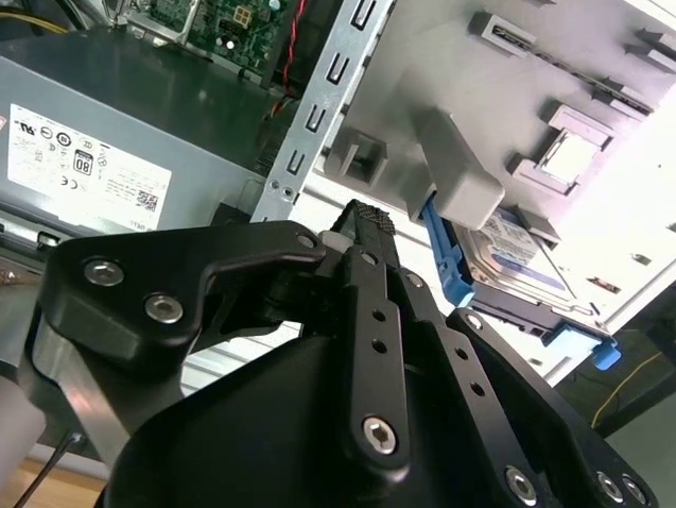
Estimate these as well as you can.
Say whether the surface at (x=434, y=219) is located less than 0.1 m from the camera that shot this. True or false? false
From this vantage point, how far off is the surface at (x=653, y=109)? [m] about 0.303 m
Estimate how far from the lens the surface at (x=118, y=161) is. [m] about 0.207 m
